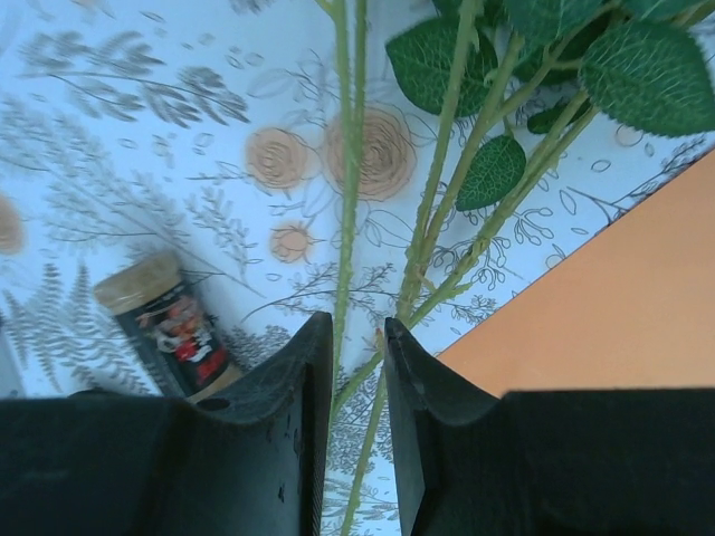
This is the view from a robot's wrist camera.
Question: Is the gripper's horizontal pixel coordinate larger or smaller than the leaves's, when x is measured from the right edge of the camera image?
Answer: larger

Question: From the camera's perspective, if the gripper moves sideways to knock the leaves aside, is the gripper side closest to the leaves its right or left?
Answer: right

